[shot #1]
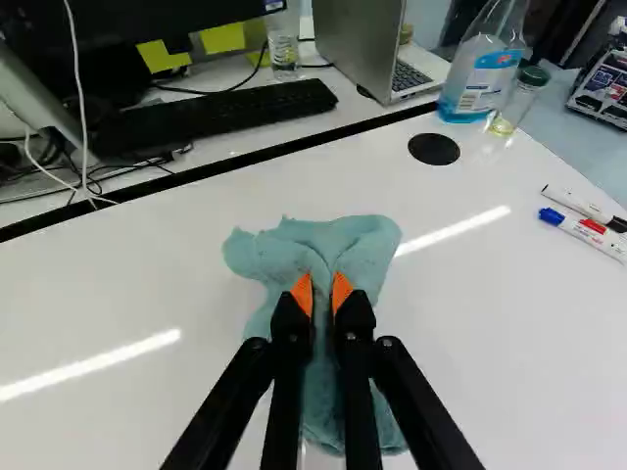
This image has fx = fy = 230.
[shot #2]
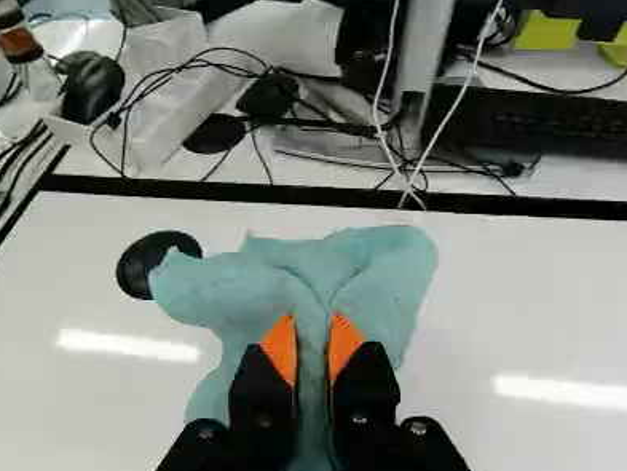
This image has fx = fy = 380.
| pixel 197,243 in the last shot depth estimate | 40.3 centimeters. |
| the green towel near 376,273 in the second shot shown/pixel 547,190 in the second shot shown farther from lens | Pixel 547,190 in the second shot shown. |
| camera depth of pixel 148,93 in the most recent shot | 49.4 centimeters. |
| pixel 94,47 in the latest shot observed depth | 75.2 centimeters. |
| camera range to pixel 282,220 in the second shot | 42.6 centimeters. |
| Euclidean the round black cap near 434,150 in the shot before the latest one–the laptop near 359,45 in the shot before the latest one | 26.2 centimeters. |
